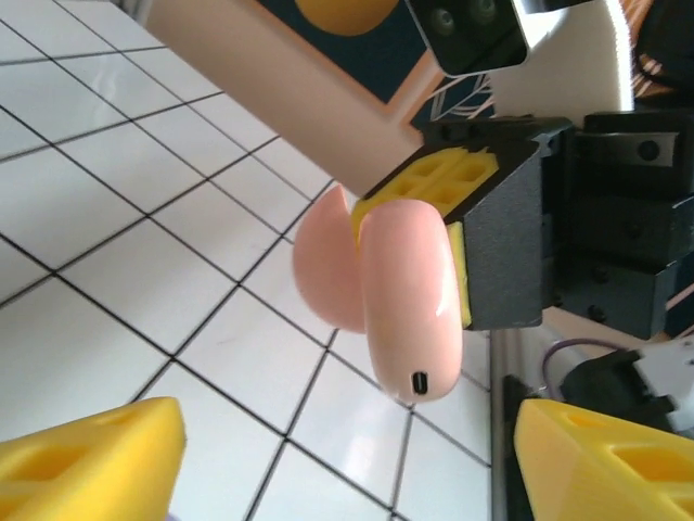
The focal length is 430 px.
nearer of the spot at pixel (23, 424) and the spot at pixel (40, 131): The spot at pixel (23, 424).
